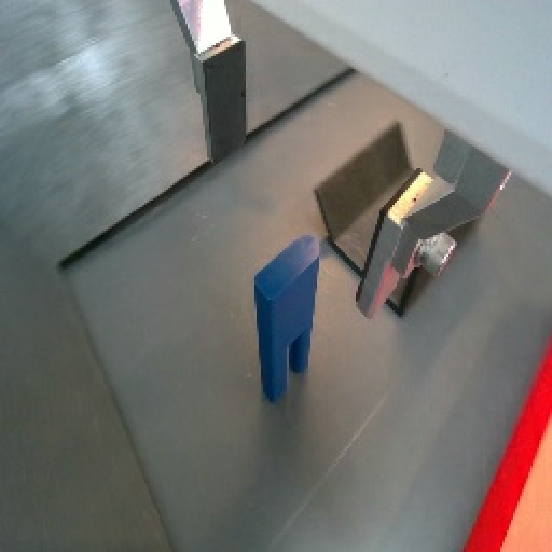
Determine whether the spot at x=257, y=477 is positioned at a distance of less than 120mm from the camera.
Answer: No
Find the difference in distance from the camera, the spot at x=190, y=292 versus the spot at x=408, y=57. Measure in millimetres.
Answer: 225
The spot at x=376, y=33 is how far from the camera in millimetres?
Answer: 74
